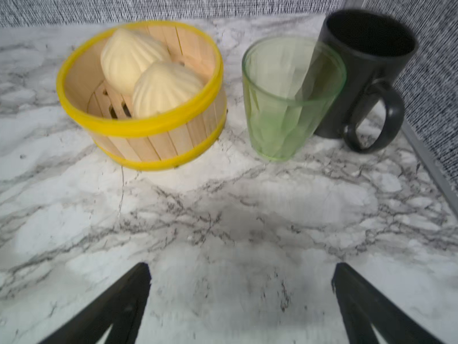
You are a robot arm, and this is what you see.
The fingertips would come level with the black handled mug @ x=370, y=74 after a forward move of 12 cm.
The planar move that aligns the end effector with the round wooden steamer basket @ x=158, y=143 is 8 cm left and 3 cm up.
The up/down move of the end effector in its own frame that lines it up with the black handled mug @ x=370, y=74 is 8 cm up.
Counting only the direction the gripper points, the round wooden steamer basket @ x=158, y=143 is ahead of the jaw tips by 11 cm.
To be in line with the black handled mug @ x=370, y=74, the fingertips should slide 11 cm right.
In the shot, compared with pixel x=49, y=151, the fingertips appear lower.
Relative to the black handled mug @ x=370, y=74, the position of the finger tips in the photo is lower.
